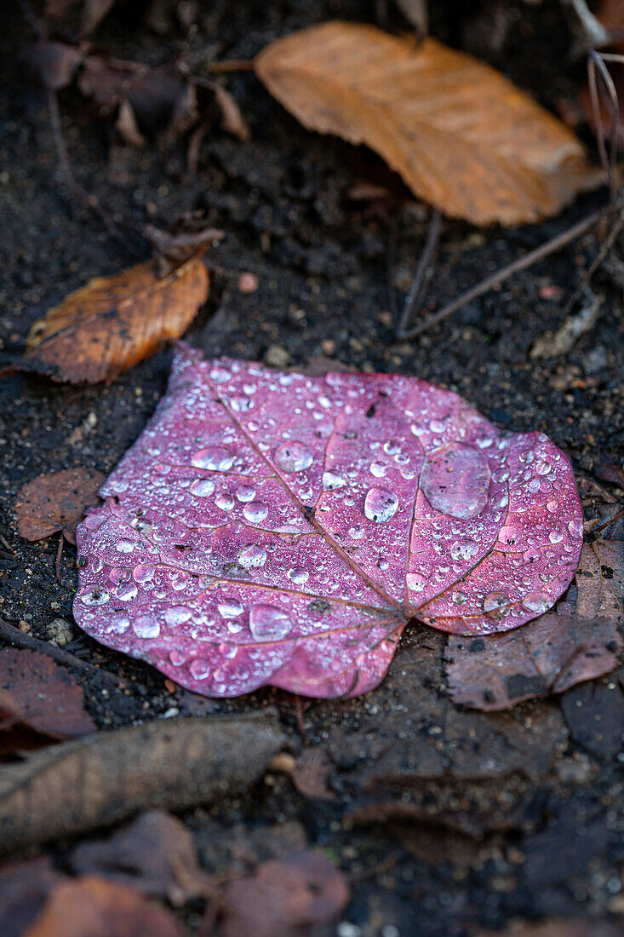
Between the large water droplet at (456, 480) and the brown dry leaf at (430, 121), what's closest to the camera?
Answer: The large water droplet
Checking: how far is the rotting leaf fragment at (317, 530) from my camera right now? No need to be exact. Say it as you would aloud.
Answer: Five inches
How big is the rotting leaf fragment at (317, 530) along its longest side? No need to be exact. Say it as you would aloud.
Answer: Three inches
